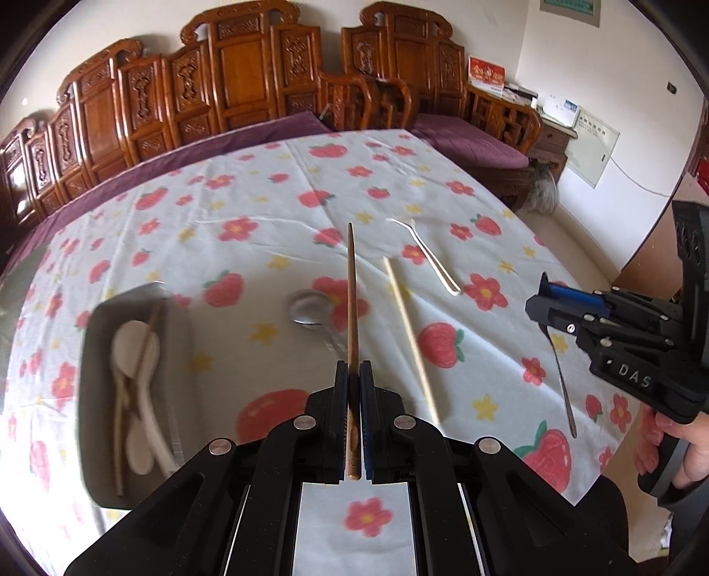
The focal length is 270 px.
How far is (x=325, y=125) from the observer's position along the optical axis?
903 millimetres

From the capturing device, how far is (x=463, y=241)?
348mm

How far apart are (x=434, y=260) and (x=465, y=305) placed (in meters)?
0.071

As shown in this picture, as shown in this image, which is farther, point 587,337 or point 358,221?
point 358,221

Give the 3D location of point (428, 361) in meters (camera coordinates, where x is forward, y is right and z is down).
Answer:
(0.243, 0.069, 0.056)

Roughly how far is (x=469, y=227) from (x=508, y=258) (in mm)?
76

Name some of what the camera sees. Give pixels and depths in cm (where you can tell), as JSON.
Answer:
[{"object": "pale chopstick", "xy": [410, 337], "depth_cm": 25.7}, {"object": "dark brown chopstick", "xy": [351, 297]}, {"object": "white plastic fork", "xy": [430, 257], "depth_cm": 32.4}, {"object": "grey tray", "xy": [95, 399]}, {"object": "silver spoon", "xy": [308, 306], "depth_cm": 26.0}]

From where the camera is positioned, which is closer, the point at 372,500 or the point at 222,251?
the point at 372,500

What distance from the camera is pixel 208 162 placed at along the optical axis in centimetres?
48.2

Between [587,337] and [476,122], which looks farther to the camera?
[476,122]

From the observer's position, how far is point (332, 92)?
2.698 feet

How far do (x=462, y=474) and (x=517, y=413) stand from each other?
20.3cm

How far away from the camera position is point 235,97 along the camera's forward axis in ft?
2.707

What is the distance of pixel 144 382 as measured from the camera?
0.192 meters

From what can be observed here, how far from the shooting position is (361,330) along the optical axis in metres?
0.260

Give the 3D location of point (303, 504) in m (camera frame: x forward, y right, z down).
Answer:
(0.165, -0.039, 0.156)

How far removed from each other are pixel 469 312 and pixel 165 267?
38.0 cm

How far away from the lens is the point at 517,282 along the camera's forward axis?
0.311m
